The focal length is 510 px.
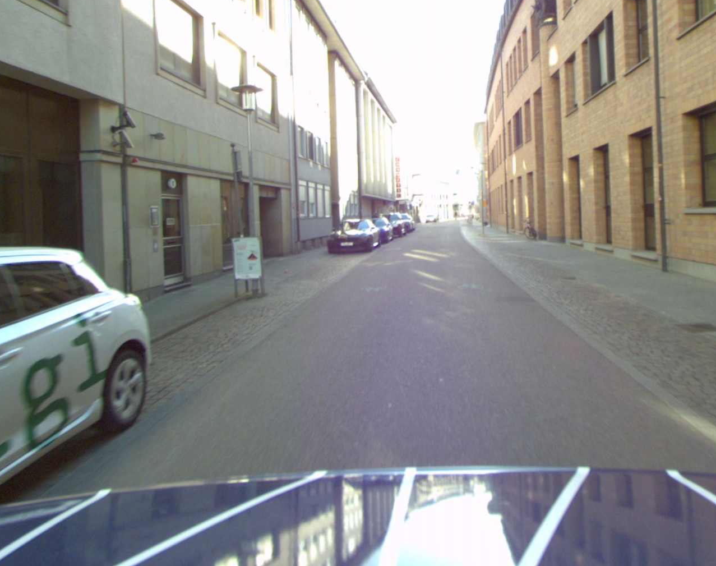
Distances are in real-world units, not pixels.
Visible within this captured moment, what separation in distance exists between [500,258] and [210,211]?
31.3 feet

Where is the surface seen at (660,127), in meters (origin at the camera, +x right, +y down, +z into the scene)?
(6.88, -3.48, 10.54)

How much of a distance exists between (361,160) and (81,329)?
34765 millimetres

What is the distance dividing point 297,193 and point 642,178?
43.9ft

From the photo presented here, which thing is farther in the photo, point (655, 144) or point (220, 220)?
point (220, 220)

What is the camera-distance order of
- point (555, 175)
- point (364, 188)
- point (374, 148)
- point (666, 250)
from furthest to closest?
point (374, 148), point (364, 188), point (555, 175), point (666, 250)

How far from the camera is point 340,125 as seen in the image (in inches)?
1198

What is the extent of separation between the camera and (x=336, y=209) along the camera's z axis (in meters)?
30.9

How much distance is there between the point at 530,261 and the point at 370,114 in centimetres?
2762

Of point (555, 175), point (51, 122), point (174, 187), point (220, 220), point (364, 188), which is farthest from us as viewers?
point (364, 188)

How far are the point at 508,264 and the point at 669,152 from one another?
580 cm

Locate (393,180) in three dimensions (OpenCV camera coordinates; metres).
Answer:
(4.42, -11.83, 57.70)

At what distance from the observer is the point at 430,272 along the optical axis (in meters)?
13.7

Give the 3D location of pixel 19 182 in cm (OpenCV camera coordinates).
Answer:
(-528, -165, 855)

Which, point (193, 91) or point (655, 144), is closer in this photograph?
point (655, 144)

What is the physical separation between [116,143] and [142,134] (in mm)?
953

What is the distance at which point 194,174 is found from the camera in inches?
514

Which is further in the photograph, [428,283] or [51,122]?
[428,283]

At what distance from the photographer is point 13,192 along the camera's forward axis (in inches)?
331

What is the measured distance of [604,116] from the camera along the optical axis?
14.3 metres

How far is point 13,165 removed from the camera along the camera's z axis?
840 centimetres

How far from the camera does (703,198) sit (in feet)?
32.7

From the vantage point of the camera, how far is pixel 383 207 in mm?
50673
